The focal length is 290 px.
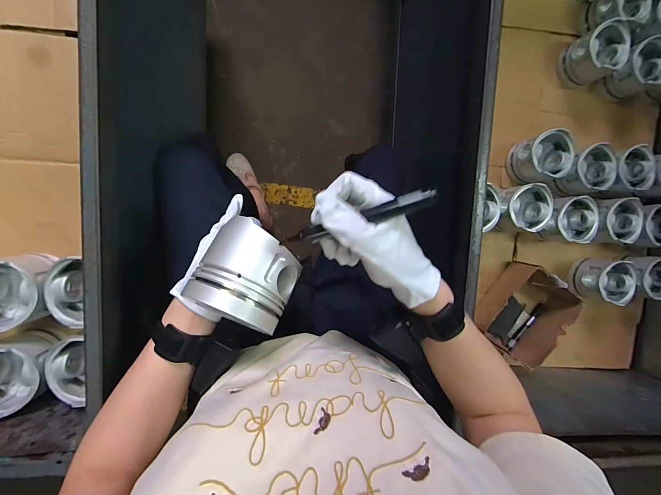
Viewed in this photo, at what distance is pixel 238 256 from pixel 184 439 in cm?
15.8

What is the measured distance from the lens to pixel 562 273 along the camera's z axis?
76.1 centimetres

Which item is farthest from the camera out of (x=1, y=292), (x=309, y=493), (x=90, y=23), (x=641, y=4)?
(x=641, y=4)

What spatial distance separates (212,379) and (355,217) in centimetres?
26.3

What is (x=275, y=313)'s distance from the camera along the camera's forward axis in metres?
0.318

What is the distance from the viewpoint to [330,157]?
1036 millimetres

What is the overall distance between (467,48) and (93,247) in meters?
0.596

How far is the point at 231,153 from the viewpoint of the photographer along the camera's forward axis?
1.013 m

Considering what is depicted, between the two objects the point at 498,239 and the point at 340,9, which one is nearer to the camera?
the point at 498,239

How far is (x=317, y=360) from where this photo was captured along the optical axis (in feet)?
1.010

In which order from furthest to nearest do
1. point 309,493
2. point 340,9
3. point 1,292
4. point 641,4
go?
1. point 340,9
2. point 641,4
3. point 1,292
4. point 309,493

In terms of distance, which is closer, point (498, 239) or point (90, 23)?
point (90, 23)

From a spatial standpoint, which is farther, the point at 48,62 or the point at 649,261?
the point at 649,261

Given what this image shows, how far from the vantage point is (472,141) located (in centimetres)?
43.7

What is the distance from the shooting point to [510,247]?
740 mm

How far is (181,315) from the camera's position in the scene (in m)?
0.349

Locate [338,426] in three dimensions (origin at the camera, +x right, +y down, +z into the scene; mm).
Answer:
(6, 141, 231)

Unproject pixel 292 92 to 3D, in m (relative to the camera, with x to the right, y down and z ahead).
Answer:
(-0.136, -0.551, 1.046)

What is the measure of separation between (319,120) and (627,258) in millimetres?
977

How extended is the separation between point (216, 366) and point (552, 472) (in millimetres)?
336

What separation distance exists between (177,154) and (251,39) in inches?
28.49

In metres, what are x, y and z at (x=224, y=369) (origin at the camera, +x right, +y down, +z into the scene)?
(-0.124, 0.143, 0.345)

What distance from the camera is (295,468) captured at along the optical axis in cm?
21.0
